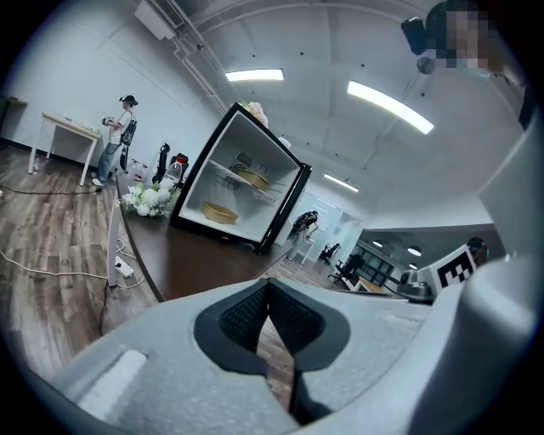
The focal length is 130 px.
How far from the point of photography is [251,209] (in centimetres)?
76.8

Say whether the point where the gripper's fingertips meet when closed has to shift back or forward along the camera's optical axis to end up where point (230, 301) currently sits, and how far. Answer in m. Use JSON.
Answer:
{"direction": "back", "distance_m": 0.040}

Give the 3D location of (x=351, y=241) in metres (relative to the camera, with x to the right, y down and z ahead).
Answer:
(3.354, 1.095, 4.688)

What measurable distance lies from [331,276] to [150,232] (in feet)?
15.249

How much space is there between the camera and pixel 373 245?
455.8 cm

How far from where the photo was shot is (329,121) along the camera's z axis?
2827 mm

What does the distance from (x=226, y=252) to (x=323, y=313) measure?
0.442 meters

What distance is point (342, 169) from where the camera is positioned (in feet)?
14.385

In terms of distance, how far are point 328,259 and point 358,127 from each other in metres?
4.855

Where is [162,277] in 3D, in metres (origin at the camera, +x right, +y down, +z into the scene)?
(-0.209, 0.122, 0.194)

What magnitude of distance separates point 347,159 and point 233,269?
190.63 inches

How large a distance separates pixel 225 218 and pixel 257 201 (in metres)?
0.256

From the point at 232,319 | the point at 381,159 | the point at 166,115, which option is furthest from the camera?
the point at 381,159

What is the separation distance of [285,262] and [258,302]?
10.790 ft

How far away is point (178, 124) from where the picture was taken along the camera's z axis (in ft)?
8.247

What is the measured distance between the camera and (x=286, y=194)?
615mm

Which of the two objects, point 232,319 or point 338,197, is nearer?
point 232,319

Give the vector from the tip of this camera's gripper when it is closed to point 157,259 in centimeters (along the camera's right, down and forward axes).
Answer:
(-25.7, 4.6, 11.4)

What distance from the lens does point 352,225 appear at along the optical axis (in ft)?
16.164

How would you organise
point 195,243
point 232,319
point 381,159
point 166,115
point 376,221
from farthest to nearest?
point 376,221, point 381,159, point 166,115, point 195,243, point 232,319

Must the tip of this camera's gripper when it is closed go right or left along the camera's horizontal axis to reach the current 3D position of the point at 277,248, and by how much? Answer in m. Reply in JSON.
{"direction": "right", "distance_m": 0.047}

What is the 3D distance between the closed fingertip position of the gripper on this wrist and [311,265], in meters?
4.485

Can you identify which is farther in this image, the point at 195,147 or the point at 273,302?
the point at 195,147

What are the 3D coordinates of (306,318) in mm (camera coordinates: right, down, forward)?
(22, 60, 62)

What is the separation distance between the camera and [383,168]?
3.075 metres

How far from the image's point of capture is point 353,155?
348.7cm

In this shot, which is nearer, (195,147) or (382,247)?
(195,147)
